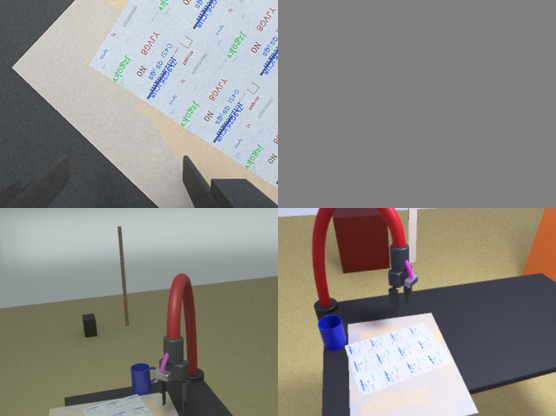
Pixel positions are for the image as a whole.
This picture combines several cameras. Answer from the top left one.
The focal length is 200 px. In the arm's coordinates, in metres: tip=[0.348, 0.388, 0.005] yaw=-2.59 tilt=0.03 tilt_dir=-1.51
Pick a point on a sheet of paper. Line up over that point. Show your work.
Sheet of paper: pixel (250, 85)
Spot straight below the gripper: (130, 145)
Offset right in the image: about 0.110 m
Offset up in the image: about 0.057 m
Image right, in the arm's axes = (cos(yaw), sin(yaw)) = (cos(-2.59), sin(-2.59)) = (-0.852, -0.524)
Image up, in the arm's axes = (-sin(yaw), cos(yaw)) = (0.524, -0.852)
Move = offset right * image right + offset up * image up = 0.110 * (-0.852, -0.524) + 0.057 * (0.524, -0.852) = (-0.064, -0.106) m
Target = tip + move = (0.348, 0.388) + (-0.064, -0.106) = (0.284, 0.282) m
Distance to move = sqrt((-0.064)^2 + (-0.106)^2) = 0.124 m
Lined up already (within 0.02 m)? 0.124 >= 0.02, so no
